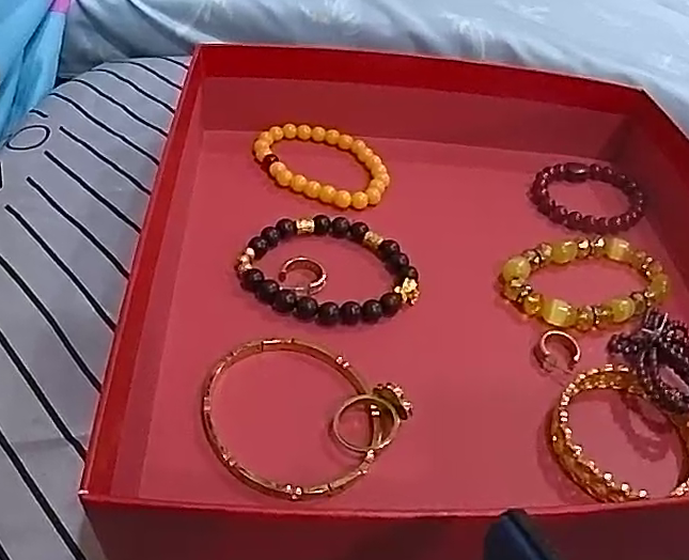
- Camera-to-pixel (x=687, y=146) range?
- 28.8cm
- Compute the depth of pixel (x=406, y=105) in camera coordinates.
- 32.7cm
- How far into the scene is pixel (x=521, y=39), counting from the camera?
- 38.9cm
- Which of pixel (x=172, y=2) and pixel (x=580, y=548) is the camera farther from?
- pixel (x=172, y=2)
